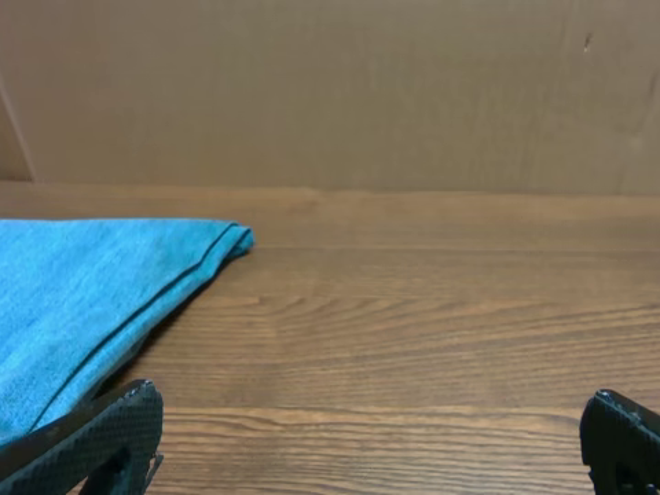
Let me know the depth of the spot at pixel (406, 76). 54.8 cm
Give me the depth of the spot at pixel (596, 178). 59.2 cm
Using depth, how far is the spot at pixel (403, 250) from the spot at pixel (69, 336)? 30.5 cm
10 cm: is the spot at pixel (81, 396) farther than that from the camera? yes
Going by depth from the camera, is the spot at pixel (113, 162) the nearer one relative to the spot at pixel (68, 327)? no
closest to cam between the spot at pixel (69, 336) and the spot at pixel (403, 250)? the spot at pixel (69, 336)
How far off is the spot at pixel (113, 162) from the spot at pixel (81, 396)? 44.0 cm
